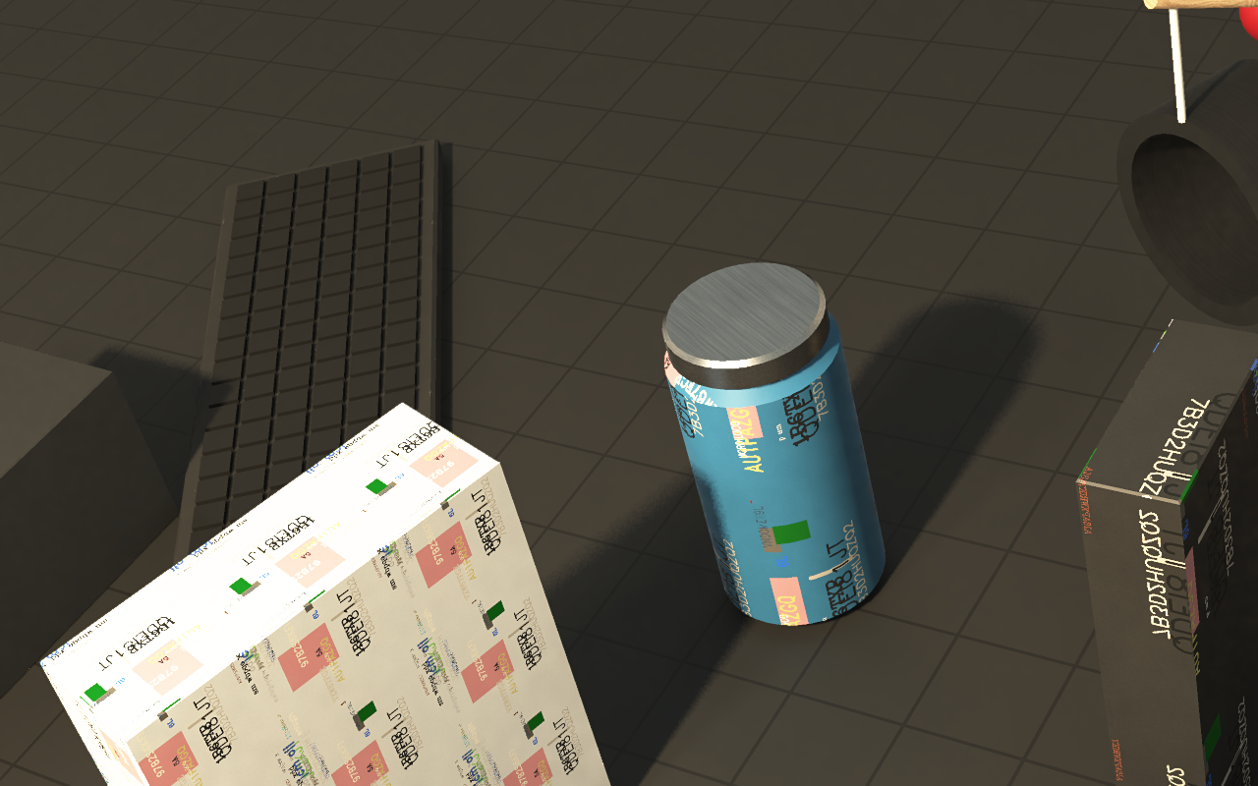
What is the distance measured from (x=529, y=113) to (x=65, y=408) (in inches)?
15.67

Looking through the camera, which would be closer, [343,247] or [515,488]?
[515,488]

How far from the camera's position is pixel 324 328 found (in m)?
1.21

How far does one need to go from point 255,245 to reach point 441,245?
0.354ft

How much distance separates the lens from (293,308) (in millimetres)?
1230

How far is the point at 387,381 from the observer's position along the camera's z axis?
3.812 feet

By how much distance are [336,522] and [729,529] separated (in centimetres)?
21.2

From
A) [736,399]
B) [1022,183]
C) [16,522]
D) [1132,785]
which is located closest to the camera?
[1132,785]

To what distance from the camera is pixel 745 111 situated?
1.31 meters

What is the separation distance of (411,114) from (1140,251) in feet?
1.56

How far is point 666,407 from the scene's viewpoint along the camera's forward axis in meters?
1.12

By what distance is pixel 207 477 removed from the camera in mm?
1136

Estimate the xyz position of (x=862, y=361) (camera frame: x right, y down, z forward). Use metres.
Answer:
(0.114, -0.016, 1.118)

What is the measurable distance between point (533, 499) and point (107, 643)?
0.34m

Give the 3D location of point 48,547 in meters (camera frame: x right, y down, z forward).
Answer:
(-0.273, 0.073, 1.074)

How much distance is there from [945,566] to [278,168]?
1.833 ft

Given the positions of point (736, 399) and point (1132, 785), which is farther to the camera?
point (736, 399)

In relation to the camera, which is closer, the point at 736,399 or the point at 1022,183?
the point at 736,399

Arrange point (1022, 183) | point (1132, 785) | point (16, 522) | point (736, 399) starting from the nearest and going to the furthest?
point (1132, 785) → point (736, 399) → point (16, 522) → point (1022, 183)

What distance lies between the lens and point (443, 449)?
0.82 metres

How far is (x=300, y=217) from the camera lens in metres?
1.30

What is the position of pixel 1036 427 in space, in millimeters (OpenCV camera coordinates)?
(188, 16, 1054)

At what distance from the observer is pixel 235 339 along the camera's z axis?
1.22 m
